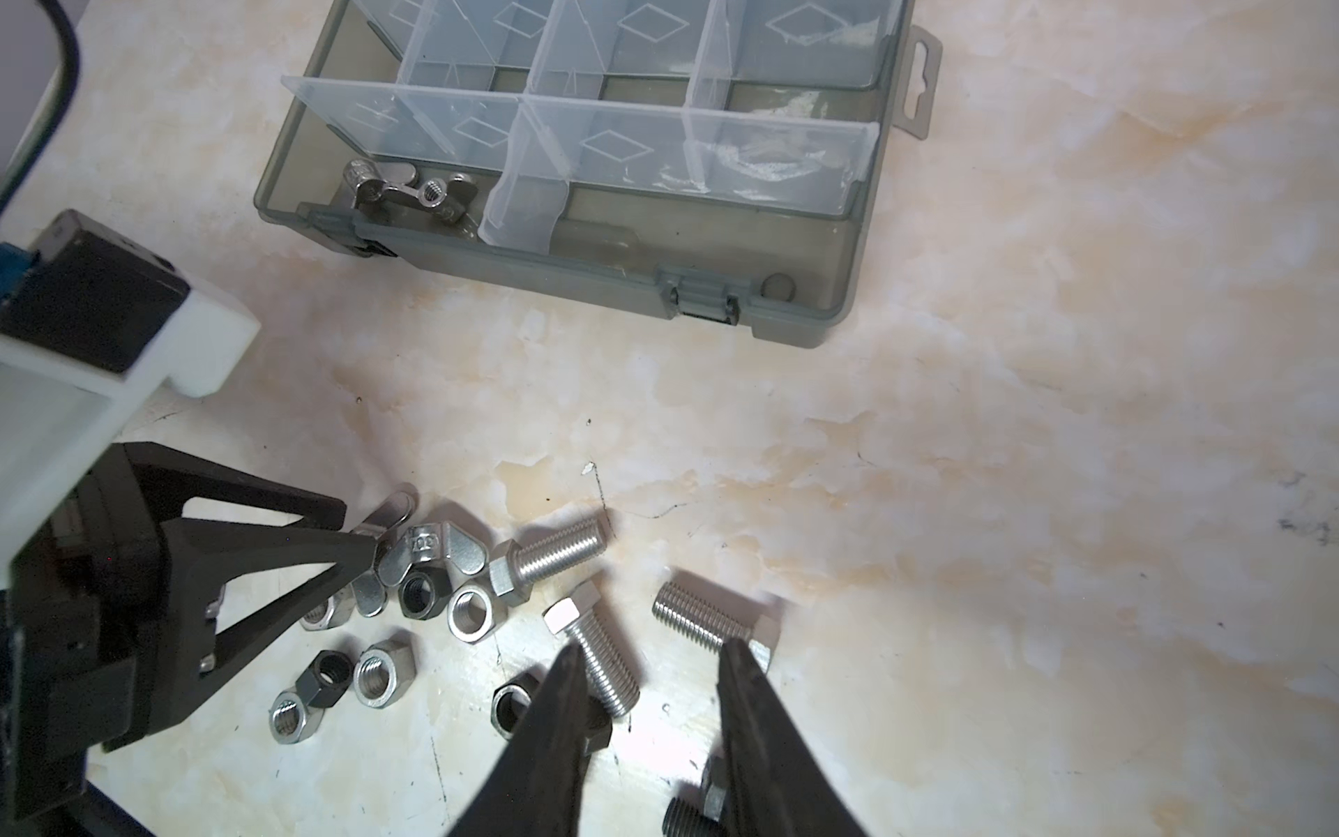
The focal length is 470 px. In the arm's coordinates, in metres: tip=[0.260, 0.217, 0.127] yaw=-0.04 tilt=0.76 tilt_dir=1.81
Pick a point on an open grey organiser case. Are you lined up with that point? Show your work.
Open grey organiser case: at (579, 283)
Going straight down, the gripper lands at: (714, 593)
Gap right in the picture ≈ -0.050 m
Gap up in the picture ≈ 0.122 m
Picture right, in the arm's axes = (cos(yaw), sin(yaw)) = (cos(-0.04), sin(-0.04)) = (0.999, -0.040)
Picture up, in the arm's axes = (-sin(yaw), cos(yaw)) = (0.040, 0.999)
Move = gap right · picture right + gap up · picture up = -0.050 · (0.999, -0.040) + 0.122 · (0.040, 0.999) = (-0.045, 0.124) m
Target = tip + move = (0.260, 0.217) + (-0.045, 0.124) = (0.215, 0.341) m
Length of the move = √((-0.045)² + 0.124²) = 0.132 m
Lined up (within 0.02 m)? 0.132 ≥ 0.02, so no
